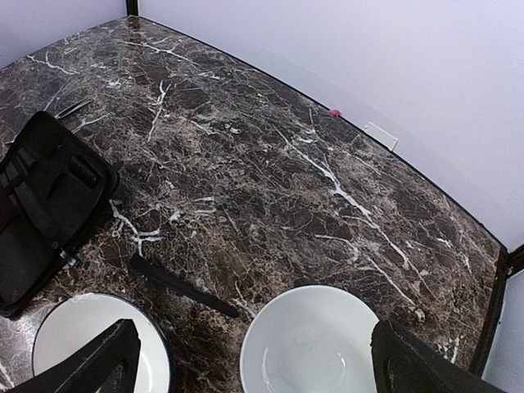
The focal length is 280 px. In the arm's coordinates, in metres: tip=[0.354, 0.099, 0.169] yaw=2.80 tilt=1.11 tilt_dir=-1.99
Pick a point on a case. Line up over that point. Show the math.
Case: at (41, 196)
Going straight down, the gripper lands at: (229, 364)
Error right in the image ≈ -0.234 m
Error up in the image ≈ 0.146 m
Image right, in the arm's axes = (cos(yaw), sin(yaw)) = (cos(2.80), sin(2.80)) = (-0.942, 0.335)
Image up, in the arm's axes = (-sin(yaw), cos(yaw)) = (-0.335, -0.942)
Move = error right · image right + error up · image up = -0.234 · (-0.942, 0.335) + 0.146 · (-0.335, -0.942) = (0.172, -0.216) m
Goal = tip + move = (0.354, 0.099) + (0.172, -0.216) = (0.526, -0.117) m
Distance to move = √(0.172² + (-0.216)²) = 0.276 m
Lined up before moving (within 0.02 m)? 0.276 ≥ 0.02, so no
